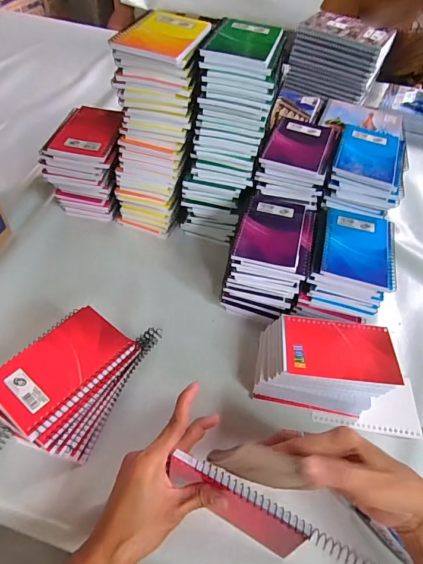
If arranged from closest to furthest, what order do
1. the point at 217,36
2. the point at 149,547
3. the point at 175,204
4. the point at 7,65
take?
the point at 149,547 < the point at 217,36 < the point at 175,204 < the point at 7,65

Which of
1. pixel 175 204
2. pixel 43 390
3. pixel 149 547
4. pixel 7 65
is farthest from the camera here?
pixel 7 65

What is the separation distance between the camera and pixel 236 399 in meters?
0.445

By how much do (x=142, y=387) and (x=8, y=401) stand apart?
147mm

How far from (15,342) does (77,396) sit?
0.575 ft

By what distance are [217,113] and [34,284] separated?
1.159ft

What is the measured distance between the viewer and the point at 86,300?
0.526m

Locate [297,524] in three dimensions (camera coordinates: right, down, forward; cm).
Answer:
(7.0, 19.8, 29.7)

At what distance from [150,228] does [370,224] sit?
345 mm

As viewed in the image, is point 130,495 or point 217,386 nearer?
point 130,495

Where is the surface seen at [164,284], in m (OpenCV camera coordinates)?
(-0.073, 0.004, 0.563)

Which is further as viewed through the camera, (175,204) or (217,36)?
(175,204)

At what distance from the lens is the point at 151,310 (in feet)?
1.722

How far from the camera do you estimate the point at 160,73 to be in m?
0.434

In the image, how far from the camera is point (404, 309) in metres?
0.560

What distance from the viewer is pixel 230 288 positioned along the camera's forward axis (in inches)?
19.35

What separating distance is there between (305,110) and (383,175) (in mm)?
293

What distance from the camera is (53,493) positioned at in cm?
36.3

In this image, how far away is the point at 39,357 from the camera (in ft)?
1.254

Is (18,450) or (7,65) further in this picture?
(7,65)

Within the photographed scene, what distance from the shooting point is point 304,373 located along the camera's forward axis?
1.348 feet

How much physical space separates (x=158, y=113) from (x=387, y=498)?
0.482 m

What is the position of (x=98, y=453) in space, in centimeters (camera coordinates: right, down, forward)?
(-12.3, 18.7, 39.8)
